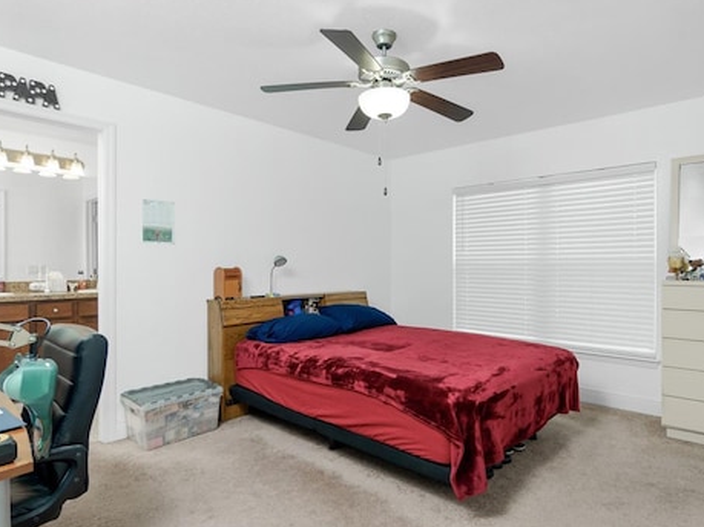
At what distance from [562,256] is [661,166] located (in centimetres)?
107

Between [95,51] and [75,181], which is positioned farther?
[75,181]

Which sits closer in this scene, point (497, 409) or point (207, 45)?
point (497, 409)

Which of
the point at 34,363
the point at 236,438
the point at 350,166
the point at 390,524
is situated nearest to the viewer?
the point at 34,363

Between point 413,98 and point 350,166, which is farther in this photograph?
point 350,166

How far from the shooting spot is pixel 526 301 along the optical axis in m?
4.10

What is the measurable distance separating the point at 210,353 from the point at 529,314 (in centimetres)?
294

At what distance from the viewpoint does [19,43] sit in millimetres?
2839

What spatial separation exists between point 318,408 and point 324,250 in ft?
6.84

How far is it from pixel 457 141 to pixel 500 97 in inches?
46.4

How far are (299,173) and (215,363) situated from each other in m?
1.97

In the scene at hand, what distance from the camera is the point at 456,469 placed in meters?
1.97

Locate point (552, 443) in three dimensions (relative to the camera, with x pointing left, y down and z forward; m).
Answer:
(-1.38, 1.24, 2.78)

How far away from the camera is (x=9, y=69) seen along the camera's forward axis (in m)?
2.91

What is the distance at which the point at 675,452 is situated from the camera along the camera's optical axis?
2.56 meters

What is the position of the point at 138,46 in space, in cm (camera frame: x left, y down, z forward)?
(125, -129, 279)

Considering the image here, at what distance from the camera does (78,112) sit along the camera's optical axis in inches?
123

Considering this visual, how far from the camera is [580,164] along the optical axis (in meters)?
3.70

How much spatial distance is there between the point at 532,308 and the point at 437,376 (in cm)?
221

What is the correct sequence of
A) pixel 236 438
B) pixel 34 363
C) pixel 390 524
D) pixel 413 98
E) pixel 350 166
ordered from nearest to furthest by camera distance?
pixel 34 363, pixel 390 524, pixel 413 98, pixel 236 438, pixel 350 166

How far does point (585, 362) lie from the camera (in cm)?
367

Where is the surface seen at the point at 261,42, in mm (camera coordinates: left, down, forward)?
(508, -1282, 2636)

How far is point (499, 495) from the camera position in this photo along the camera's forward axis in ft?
7.12
